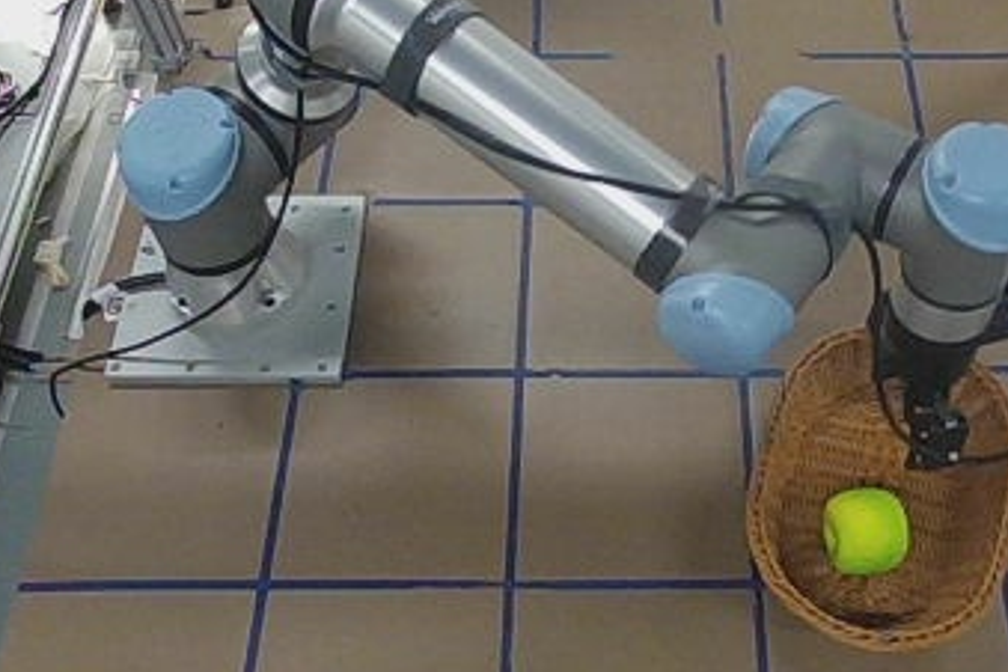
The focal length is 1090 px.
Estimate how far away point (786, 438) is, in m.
1.093
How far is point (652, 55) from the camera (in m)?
1.427
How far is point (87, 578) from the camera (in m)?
1.067
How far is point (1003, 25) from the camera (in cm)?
144.8
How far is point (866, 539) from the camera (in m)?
0.987
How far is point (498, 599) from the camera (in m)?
1.056
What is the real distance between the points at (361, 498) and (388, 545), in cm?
6.3
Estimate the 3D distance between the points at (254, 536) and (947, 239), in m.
0.732
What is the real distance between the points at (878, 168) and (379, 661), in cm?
64.0
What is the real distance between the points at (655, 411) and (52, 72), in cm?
187.6
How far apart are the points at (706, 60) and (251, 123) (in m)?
0.616
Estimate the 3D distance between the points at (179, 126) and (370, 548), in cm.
44.3
